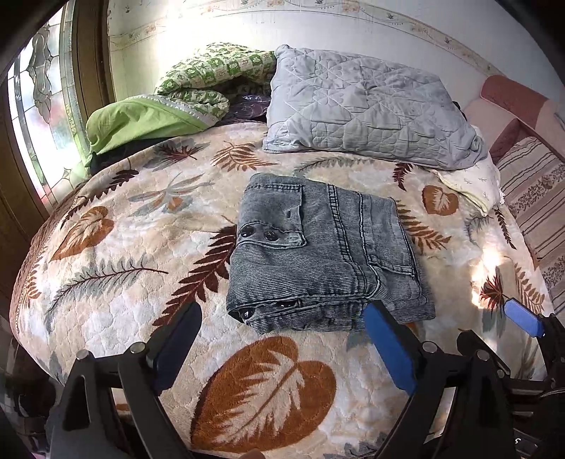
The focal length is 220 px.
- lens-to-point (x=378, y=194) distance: 0.380 metres
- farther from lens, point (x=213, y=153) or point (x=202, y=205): point (x=213, y=153)
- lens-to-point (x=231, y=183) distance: 0.372 metres
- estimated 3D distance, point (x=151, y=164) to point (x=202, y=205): 0.248 metres
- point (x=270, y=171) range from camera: 0.412 metres
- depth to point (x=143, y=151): 0.407 metres
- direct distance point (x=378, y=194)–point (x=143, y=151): 0.532 metres
